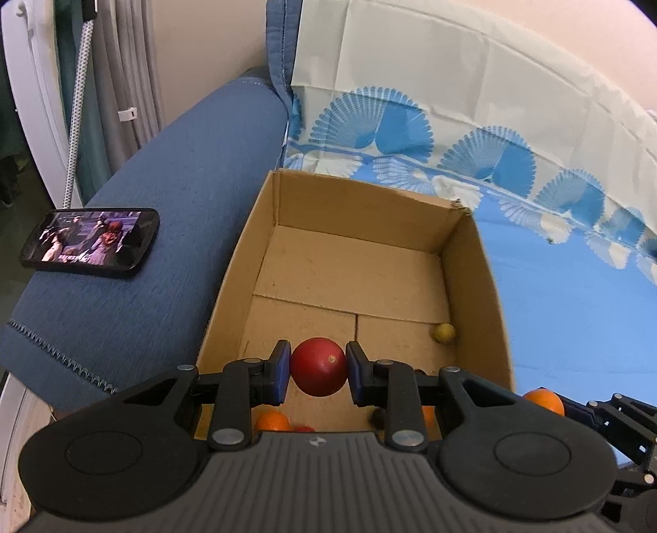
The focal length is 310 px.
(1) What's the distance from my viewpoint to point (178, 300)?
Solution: 26.0 cm, roughly.
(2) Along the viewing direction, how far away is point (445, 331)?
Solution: 35.9 cm, roughly.
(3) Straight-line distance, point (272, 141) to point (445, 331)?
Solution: It comes to 41.7 cm.
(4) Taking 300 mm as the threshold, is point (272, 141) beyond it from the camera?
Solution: Yes
